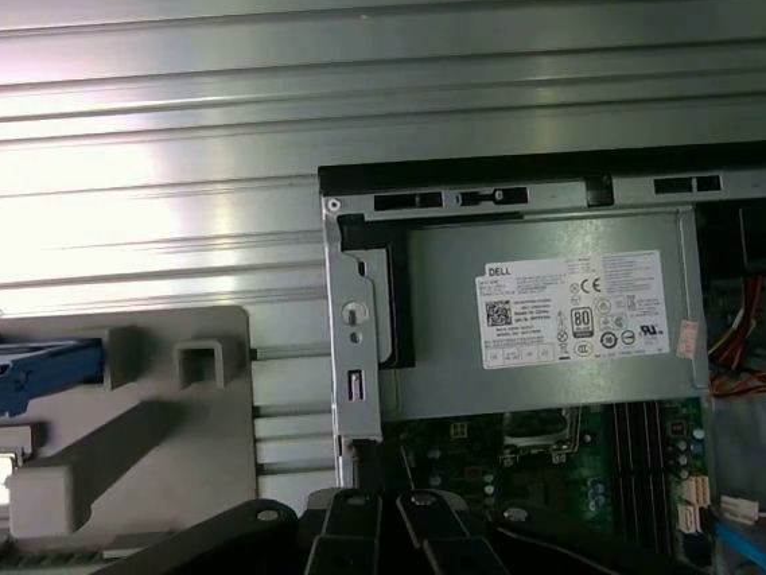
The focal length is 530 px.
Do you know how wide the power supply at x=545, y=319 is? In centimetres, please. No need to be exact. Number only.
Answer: 8
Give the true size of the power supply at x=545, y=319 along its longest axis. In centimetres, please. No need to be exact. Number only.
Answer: 12
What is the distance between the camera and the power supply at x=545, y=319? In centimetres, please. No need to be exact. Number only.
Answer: 22
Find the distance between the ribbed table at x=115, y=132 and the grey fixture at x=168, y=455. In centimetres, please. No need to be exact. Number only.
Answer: 23
